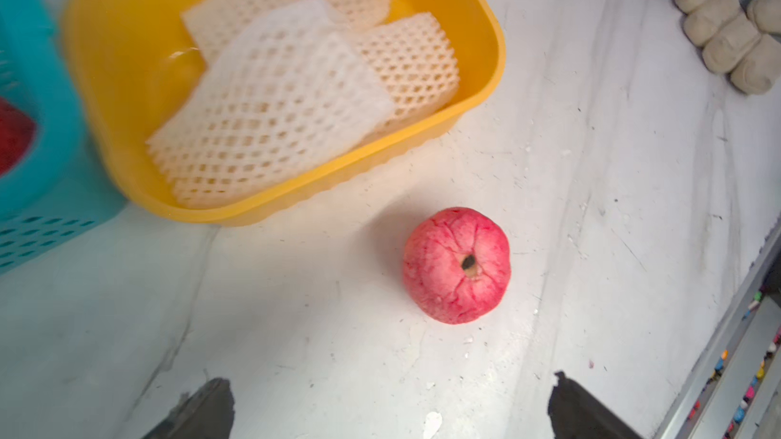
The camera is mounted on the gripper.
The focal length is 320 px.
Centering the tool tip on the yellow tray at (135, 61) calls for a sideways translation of 6.9 in left.
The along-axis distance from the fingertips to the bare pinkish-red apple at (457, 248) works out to 3.7 in.
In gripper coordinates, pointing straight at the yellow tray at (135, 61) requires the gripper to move up.
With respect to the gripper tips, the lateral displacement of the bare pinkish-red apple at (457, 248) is 1.3 in right.
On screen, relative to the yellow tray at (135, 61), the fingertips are lower.
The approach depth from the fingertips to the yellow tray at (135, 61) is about 6.9 in.
